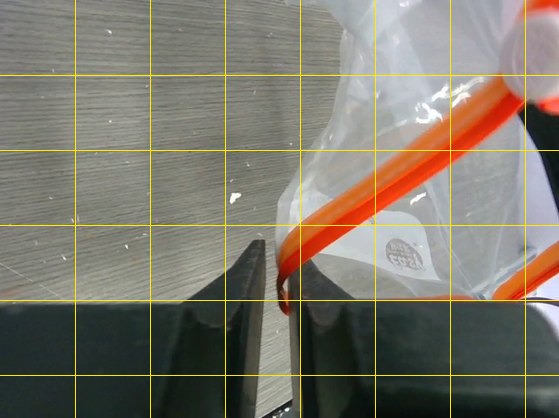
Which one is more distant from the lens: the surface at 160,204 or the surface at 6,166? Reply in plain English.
That's the surface at 160,204.
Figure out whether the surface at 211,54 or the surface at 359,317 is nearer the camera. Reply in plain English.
Looks like the surface at 359,317.
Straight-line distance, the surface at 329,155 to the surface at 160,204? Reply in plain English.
I'd say 154 millimetres.
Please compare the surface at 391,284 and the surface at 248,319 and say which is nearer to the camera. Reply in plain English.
The closer one is the surface at 248,319.
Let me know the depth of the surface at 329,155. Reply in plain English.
I'd say 308 millimetres.
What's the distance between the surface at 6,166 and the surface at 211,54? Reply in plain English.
144 millimetres or so.
